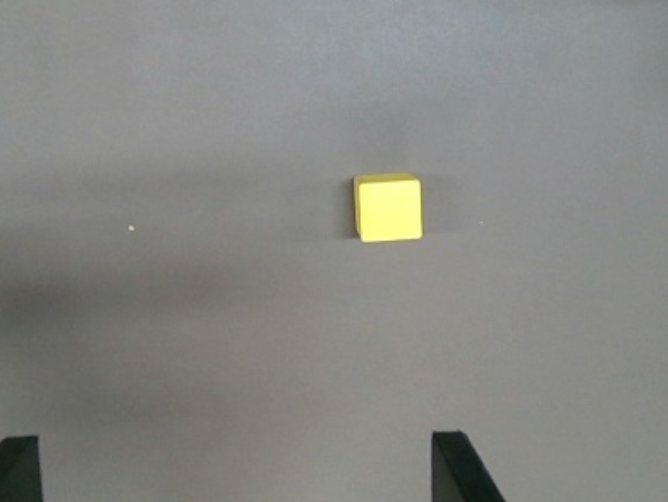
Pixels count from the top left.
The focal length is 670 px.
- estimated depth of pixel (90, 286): 596 mm
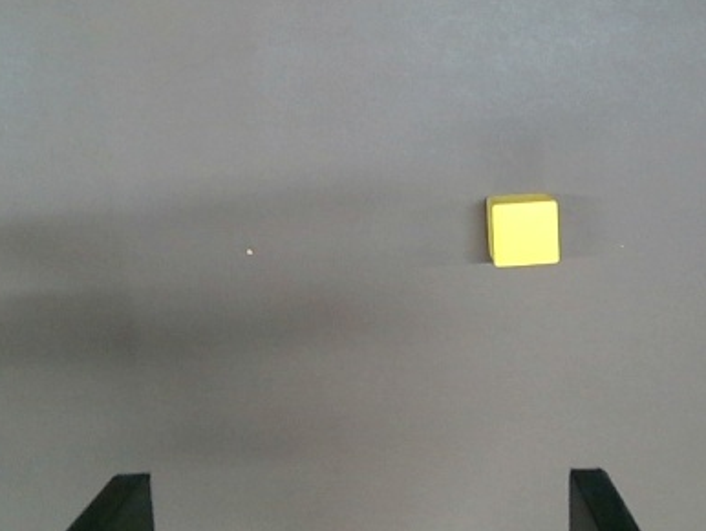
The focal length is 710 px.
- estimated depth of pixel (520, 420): 619 mm
